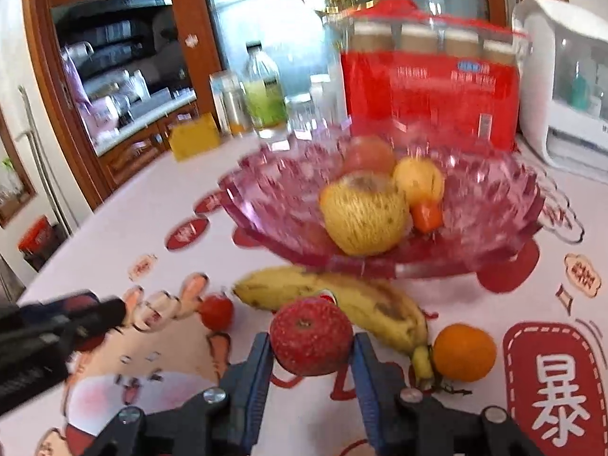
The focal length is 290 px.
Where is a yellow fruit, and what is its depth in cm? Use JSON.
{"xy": [366, 214], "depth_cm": 20.0}
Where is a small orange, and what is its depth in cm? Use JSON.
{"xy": [463, 352], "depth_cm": 13.9}
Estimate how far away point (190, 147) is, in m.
0.516
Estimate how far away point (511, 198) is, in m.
0.198
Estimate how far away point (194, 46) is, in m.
0.497
